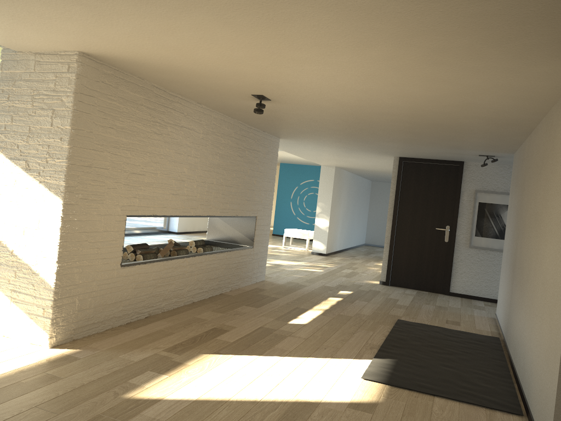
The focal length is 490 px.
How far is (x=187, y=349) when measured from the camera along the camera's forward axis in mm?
3462

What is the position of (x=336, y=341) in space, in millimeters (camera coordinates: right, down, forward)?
(469, 1149, 4061)

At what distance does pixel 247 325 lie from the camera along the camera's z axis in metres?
4.27

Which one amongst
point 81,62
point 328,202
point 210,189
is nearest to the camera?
point 81,62

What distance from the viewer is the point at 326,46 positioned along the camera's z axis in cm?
253

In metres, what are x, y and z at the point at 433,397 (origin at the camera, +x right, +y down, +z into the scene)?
(0.96, 1.21, 3.06)

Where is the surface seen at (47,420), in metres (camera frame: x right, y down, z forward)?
(-1.08, 1.00, 2.25)

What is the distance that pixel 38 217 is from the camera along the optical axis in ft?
10.6

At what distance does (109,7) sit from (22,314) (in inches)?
84.4

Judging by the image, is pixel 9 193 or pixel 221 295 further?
pixel 221 295

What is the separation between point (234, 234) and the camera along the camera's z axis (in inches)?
248

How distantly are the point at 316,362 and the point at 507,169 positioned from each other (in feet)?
15.5

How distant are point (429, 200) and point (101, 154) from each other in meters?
5.12

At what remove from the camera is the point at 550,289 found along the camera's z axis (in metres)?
2.68

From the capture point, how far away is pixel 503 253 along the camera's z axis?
564cm

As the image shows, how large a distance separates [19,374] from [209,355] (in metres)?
1.17

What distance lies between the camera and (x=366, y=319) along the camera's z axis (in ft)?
16.3

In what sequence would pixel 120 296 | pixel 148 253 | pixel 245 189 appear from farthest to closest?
1. pixel 245 189
2. pixel 148 253
3. pixel 120 296

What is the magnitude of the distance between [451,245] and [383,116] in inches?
136

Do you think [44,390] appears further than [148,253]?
No

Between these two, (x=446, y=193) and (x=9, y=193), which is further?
(x=446, y=193)

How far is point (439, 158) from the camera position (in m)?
6.93

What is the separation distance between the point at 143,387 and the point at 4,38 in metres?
2.30
